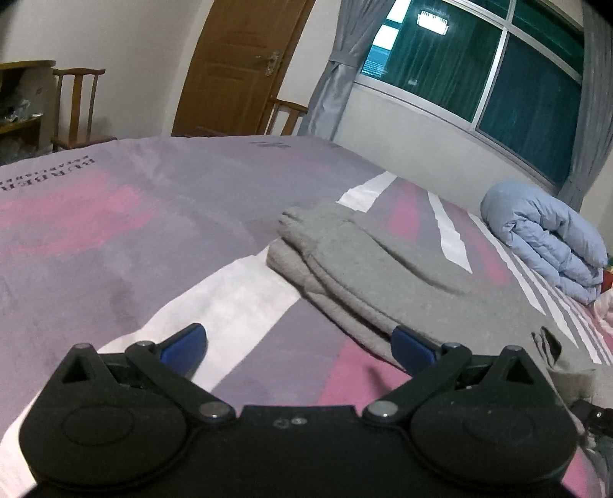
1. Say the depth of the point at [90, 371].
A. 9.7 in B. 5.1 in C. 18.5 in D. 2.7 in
D
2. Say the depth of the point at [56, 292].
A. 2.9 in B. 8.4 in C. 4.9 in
C
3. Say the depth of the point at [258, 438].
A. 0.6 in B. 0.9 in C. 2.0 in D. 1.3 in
C
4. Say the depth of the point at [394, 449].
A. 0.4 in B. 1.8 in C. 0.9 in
B
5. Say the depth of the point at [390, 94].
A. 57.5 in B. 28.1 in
A
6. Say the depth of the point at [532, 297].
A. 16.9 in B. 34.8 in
A
